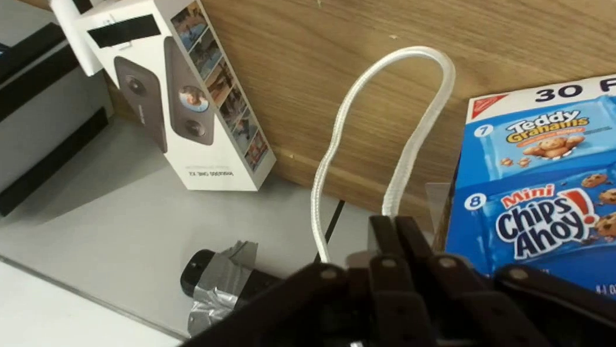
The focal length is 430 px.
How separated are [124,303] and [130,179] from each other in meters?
0.166

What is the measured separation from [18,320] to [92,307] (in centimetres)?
6.8

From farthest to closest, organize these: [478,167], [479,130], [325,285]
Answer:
[479,130] > [478,167] > [325,285]

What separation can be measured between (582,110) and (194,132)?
0.363m

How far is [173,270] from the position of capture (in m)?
0.490

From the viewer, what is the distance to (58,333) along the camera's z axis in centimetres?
43.2

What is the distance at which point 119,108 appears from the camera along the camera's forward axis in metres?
0.586

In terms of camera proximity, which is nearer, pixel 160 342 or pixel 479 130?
pixel 479 130

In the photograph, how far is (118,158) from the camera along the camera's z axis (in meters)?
0.576

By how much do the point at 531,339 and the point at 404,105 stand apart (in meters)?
0.364

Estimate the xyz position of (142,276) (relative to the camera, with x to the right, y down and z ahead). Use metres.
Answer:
(-0.185, 0.115, 0.481)

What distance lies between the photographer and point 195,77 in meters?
0.421

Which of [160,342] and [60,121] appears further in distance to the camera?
[60,121]

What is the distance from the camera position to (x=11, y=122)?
1.437 feet

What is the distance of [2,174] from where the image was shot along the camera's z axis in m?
0.453

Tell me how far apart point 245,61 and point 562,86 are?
0.986 feet

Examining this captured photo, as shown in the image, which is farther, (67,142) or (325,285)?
(67,142)

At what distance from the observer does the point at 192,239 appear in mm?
518

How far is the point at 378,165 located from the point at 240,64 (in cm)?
19.3

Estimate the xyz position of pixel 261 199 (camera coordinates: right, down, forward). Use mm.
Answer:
(-61, 35, 568)

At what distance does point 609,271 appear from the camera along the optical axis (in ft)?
0.685

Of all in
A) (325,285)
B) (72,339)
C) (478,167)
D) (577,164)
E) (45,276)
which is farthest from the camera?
(45,276)

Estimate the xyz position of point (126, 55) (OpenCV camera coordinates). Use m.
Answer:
(-0.178, -0.116, 0.429)
